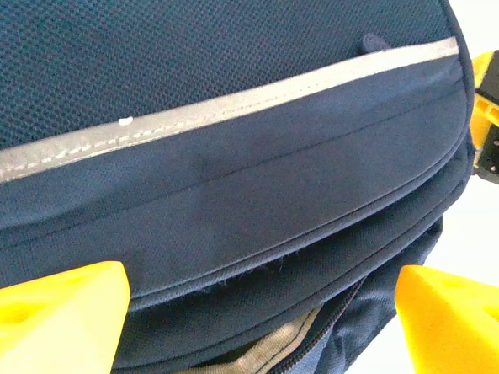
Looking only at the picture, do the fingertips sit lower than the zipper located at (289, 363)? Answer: No.
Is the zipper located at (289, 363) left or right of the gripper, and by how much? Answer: I'd say 0.01 metres right.
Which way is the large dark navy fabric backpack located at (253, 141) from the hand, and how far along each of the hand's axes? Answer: I'd say 0.00 metres left, 0.03 metres up and 0.04 metres forward.
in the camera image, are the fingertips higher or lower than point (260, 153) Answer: In the camera image, the fingertips appear lower than point (260, 153).
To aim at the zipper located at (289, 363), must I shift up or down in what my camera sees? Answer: Move down in the image.
